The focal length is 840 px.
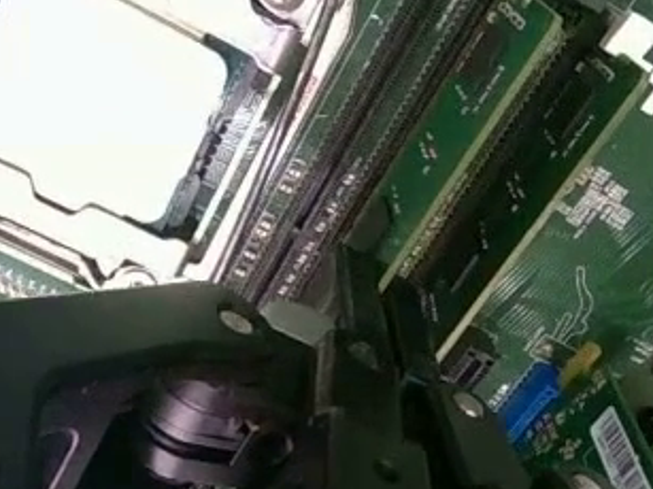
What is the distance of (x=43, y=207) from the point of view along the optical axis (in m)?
0.175

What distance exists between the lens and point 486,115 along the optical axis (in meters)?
0.153

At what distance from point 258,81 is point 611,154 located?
72 mm

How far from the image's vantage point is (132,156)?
0.169 meters

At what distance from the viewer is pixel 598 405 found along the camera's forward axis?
0.558 ft

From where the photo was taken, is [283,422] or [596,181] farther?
[596,181]

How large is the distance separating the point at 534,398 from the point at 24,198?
4.71 inches

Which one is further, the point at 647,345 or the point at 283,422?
the point at 647,345

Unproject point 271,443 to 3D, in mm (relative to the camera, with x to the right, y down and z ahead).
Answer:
(-8, 27, 113)

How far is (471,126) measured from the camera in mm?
156

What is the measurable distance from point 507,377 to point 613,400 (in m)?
0.034

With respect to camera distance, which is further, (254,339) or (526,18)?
(526,18)

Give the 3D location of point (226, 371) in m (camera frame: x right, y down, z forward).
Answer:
(-0.013, 0.016, 0.108)

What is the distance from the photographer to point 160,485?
10.3cm

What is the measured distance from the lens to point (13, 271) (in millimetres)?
188

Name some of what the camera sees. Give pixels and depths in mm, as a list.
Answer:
- CPU socket (98,83): 163 mm

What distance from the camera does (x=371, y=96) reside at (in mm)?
168

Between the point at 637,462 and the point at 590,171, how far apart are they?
59 millimetres
